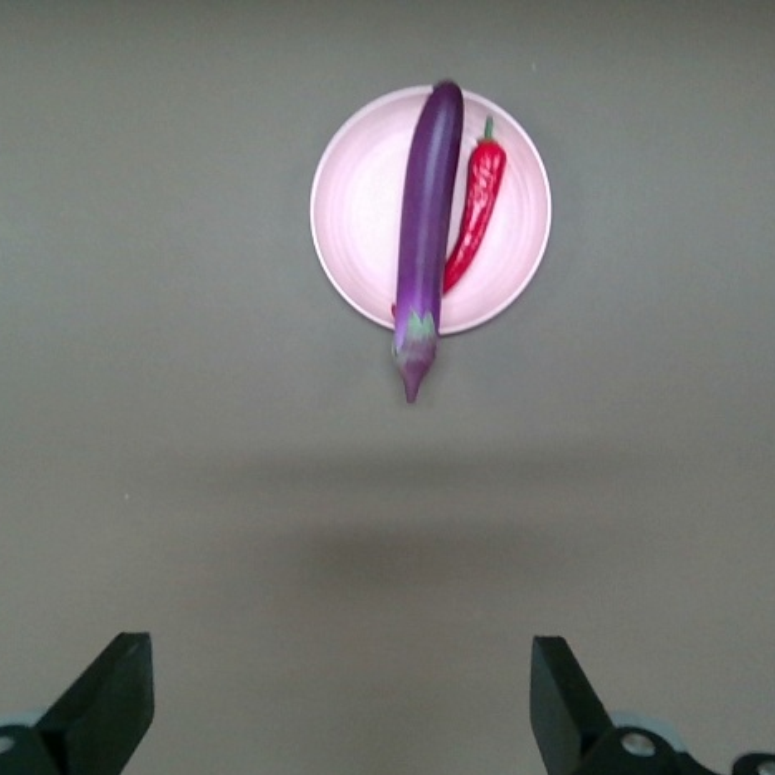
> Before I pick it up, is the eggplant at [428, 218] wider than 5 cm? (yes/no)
no
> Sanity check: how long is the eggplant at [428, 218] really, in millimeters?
242 mm
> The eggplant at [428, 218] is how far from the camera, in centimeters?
48.9 cm
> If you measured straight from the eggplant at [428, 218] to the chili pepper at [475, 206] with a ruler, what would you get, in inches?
2.1 in
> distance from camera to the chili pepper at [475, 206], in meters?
0.520 m
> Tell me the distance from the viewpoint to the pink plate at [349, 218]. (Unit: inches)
21.6 in
